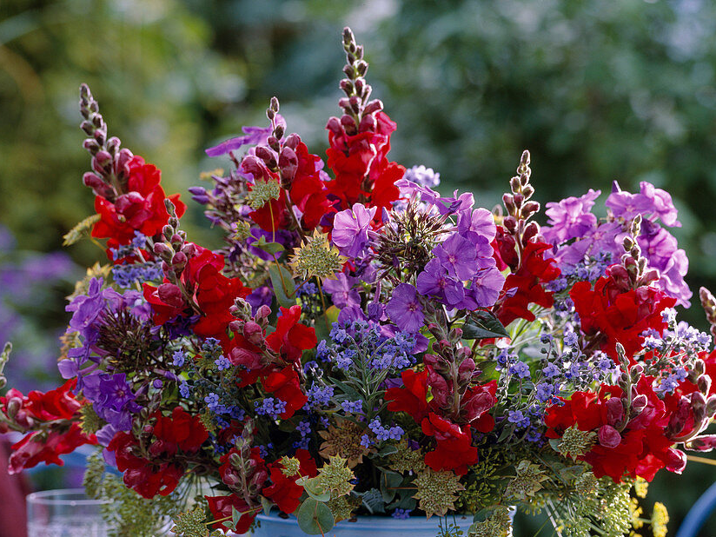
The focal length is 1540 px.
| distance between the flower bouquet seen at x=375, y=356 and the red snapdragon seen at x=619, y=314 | 15.0 centimeters |
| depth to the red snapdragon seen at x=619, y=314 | 93.5 centimeters |
